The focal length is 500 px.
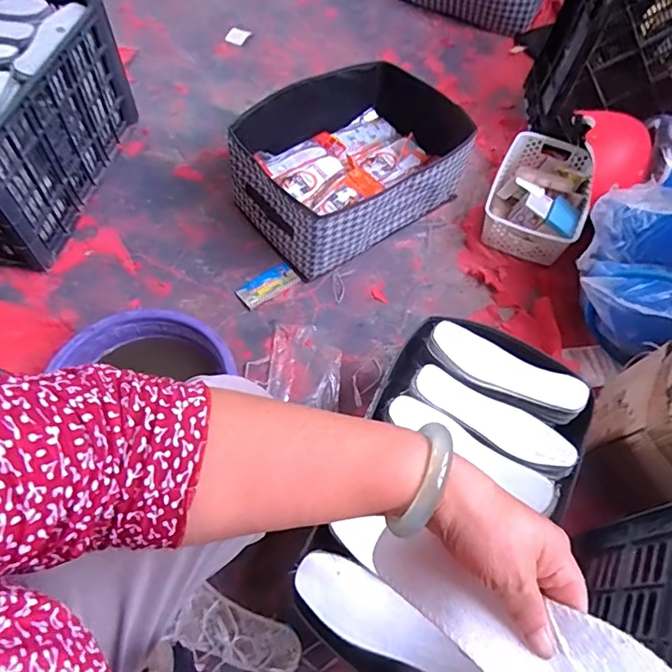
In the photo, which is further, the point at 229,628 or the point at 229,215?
the point at 229,215

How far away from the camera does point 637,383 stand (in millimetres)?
782

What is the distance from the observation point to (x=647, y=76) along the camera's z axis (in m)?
1.076

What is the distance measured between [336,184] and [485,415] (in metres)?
0.590

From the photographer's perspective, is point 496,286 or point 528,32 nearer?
point 496,286

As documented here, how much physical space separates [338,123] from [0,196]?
2.274 ft

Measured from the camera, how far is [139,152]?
124.3cm

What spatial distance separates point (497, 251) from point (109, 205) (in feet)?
2.792

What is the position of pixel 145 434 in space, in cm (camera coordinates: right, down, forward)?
(-11.0, 5.7, 28.9)

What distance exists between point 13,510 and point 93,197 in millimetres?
1069

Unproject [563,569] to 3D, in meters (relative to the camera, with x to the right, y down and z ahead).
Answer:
(0.135, 0.138, 0.296)

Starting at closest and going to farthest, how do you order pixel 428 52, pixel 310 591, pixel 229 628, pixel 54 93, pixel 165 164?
pixel 310 591 < pixel 229 628 < pixel 54 93 < pixel 165 164 < pixel 428 52

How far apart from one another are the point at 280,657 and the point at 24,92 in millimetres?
1041

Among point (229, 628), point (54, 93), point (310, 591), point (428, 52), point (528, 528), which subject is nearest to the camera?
point (528, 528)

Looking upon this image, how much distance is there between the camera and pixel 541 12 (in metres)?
1.603

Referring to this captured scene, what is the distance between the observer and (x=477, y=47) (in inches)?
57.85

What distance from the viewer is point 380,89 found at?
3.746 feet

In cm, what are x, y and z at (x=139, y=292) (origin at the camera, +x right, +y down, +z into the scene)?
(-39.0, -8.6, 100.3)

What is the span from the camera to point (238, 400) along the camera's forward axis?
32.0cm

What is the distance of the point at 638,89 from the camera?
110.0 centimetres

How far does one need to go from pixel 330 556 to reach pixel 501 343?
1.300ft

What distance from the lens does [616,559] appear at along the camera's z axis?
0.599 meters

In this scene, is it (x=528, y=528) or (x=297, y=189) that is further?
(x=297, y=189)
